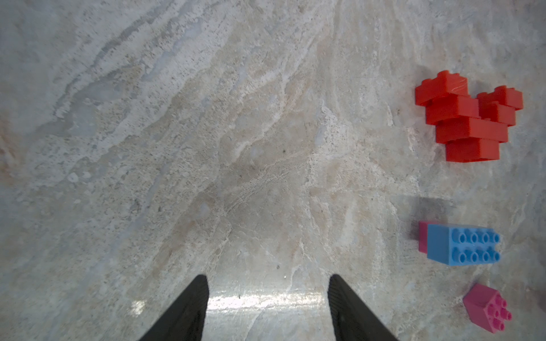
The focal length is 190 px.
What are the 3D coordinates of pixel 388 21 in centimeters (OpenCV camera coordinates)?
(13.3, -15.9, 21.2)

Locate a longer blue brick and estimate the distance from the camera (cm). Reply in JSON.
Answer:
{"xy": [463, 244], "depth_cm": 17.6}

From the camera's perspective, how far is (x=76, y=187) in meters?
0.128

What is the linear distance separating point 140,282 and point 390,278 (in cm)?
22.7

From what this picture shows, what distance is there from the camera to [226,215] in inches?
6.07

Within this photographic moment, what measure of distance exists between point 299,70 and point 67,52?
0.570 feet

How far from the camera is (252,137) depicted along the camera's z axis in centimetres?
16.3

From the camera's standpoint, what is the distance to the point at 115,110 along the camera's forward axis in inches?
5.38

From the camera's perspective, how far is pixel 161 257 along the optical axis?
0.140 m

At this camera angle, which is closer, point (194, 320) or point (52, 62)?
point (194, 320)

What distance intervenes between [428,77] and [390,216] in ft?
0.536

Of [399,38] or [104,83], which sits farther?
[399,38]

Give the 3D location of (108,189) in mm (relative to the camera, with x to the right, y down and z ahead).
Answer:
(-112, 10, 133)

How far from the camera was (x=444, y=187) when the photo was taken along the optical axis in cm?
22.6

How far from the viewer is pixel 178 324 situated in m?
0.064

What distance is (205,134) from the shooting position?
0.501ft

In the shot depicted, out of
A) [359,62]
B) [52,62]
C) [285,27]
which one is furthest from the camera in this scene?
[359,62]
